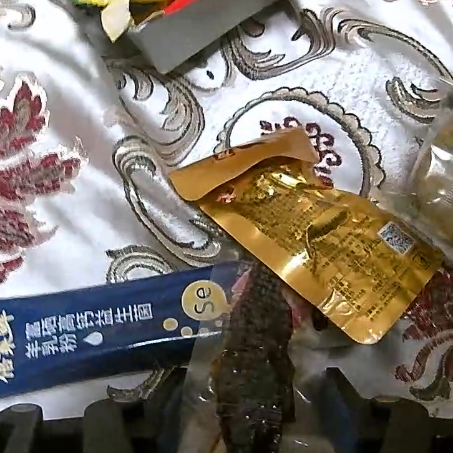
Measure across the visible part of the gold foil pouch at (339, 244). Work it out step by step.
True size: about 9.3 cm
Edges: (228, 151), (410, 303)
Size in the image = sqrt((410 - 228)^2 + (303 - 151)^2) = 237 px
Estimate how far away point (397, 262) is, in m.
0.166
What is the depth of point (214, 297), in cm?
16.7
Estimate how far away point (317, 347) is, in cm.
16.2
